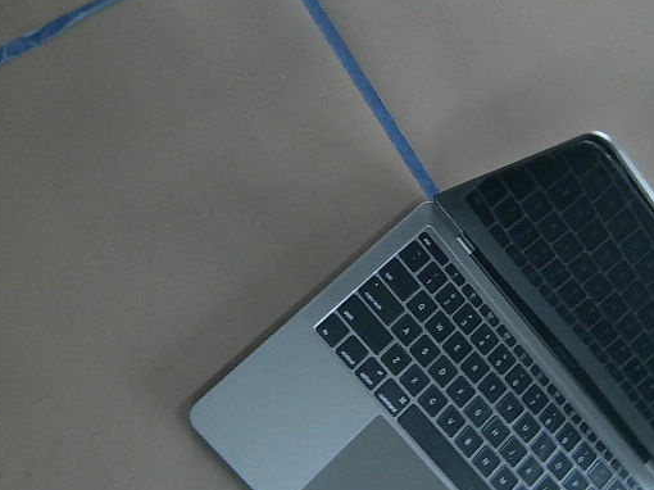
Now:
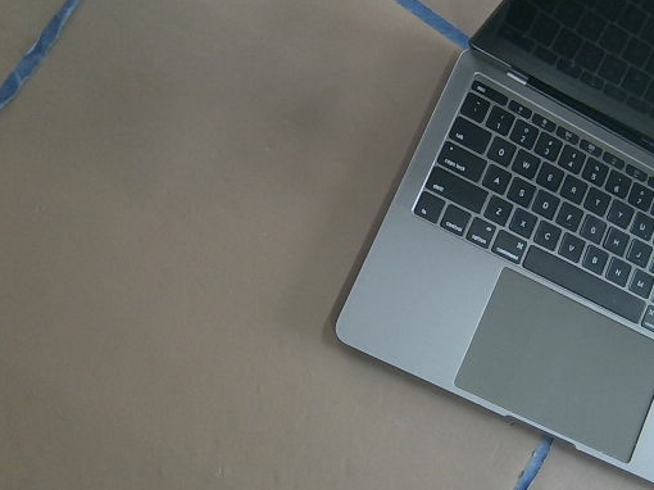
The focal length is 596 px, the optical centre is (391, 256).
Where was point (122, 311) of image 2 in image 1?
out of view
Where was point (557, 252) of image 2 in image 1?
[435, 420]
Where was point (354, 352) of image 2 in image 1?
[200, 438]
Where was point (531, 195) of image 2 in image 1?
[433, 357]
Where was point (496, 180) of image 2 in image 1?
[406, 330]
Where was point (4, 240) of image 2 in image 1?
out of view
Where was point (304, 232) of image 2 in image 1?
[204, 306]
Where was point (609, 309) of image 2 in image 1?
out of view
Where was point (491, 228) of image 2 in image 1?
[382, 373]
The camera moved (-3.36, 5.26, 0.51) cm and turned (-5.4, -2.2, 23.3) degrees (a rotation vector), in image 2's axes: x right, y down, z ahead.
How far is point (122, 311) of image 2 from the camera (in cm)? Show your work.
Same point in image 1: out of view, so can't triangulate
Depth ≈ 35.2 cm
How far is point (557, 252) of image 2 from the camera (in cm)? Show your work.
Same point in image 1: (435, 420)
Lens distortion: small
Without the rotation = (435, 420) rotated by (5.4, 2.2, -23.3) degrees = (506, 328)
Disparity in y = 328 − 252 = 76 px
Pixels from centre = 328 − 256 = 72 px
Depth = (focal length × move down − pixels from centre × move ahead) / disparity = (596 × 5.26 − 72 × 0.51) / 76 = (3134.96 − 36.72) / 76 = 3098.24 / 76 = 40.8 cm
